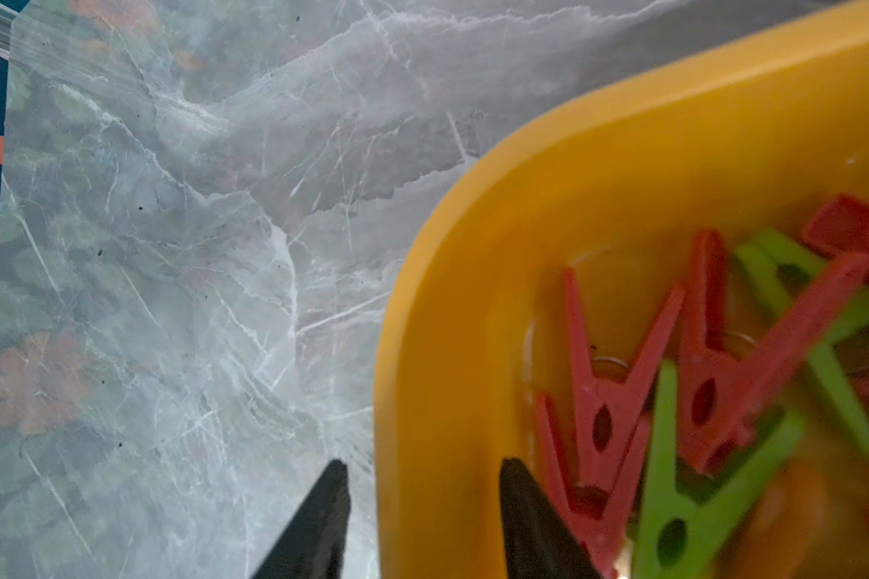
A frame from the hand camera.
I'm trying to aim at the red peg at (730, 388) — tell me the sideways and up/down shift. I need it in inches. right by 3.0 in and up by 0.9 in
How do I reposition the tool tip sideways and up or down so it's aimed at the green peg at (689, 519)? I need it in inches. right by 2.6 in and down by 0.1 in
how far in front of the tool tip is the red peg at (730, 388), along the approach
I need it in inches. around 0.2 in
